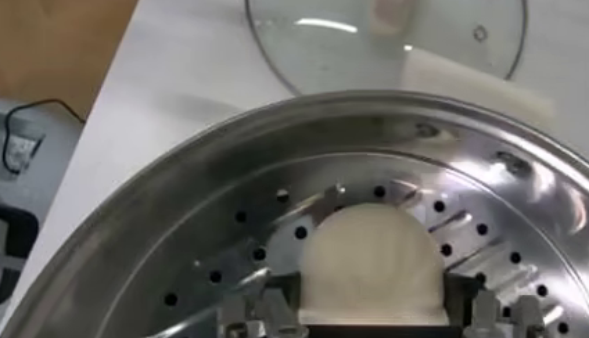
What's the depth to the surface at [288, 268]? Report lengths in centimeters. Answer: The depth is 25.5 centimeters.
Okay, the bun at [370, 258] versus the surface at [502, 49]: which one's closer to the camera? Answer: The bun at [370, 258] sits closer.
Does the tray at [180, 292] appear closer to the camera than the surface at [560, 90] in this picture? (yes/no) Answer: yes
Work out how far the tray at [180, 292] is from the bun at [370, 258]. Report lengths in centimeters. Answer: ~9.9 centimeters
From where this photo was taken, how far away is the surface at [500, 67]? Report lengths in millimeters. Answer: The surface at [500, 67] sits about 425 millimeters away.
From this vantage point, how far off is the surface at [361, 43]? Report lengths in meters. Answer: Estimated at 0.430 meters.
